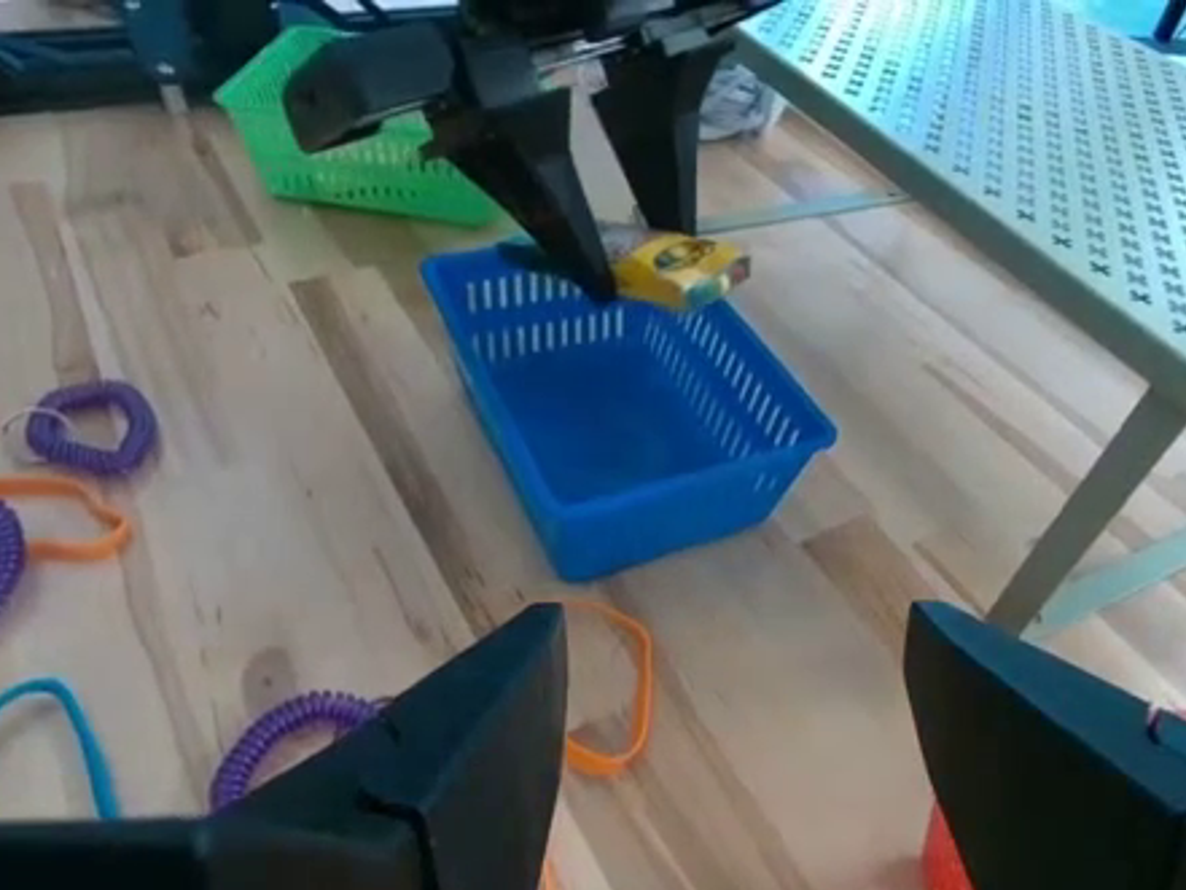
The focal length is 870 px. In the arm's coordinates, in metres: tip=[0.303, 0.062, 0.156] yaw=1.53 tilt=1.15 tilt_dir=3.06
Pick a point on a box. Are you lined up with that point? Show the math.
Box: pixel (681, 264)
Spot straight below the gripper: below the image
Offset right in the image ≈ -0.003 m
Offset up in the image ≈ 0.197 m
Image right, in the arm's axes = (cos(yaw), sin(yaw)) = (cos(1.53), sin(1.53)) = (0.041, 0.999)
Image up, in the arm's axes = (-sin(yaw), cos(yaw)) = (-0.999, 0.041)
Move = offset right · image right + offset up · image up = -0.003 · (0.041, 0.999) + 0.197 · (-0.999, 0.041) = (-0.197, 0.005) m
New position = tip + move = (0.303, 0.062) + (-0.197, 0.005) = (0.106, 0.067) m
Distance to move = √((-0.197)² + 0.005²) = 0.197 m
Lined up (within 0.02 m)? 0.197 ≥ 0.02, so no
